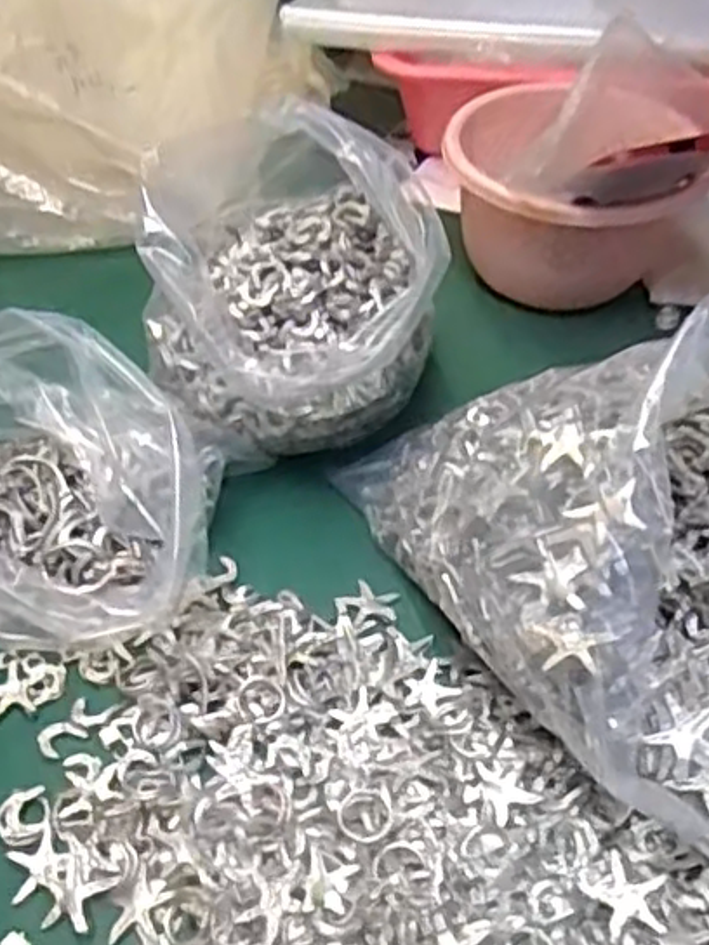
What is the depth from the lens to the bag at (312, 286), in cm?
49.8
